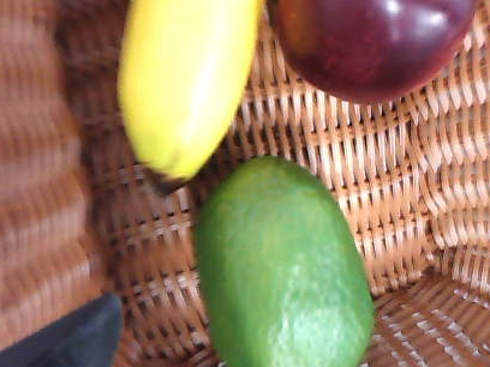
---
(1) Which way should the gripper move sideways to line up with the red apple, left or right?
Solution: Right
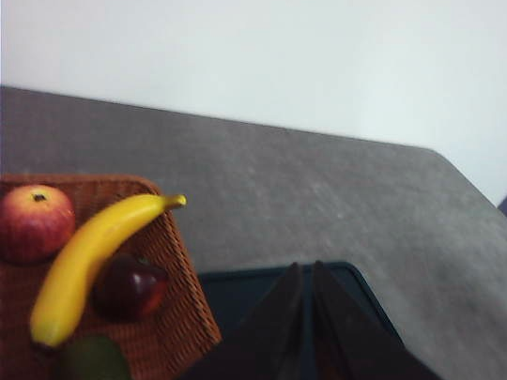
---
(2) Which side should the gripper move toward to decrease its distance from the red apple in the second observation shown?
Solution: Left
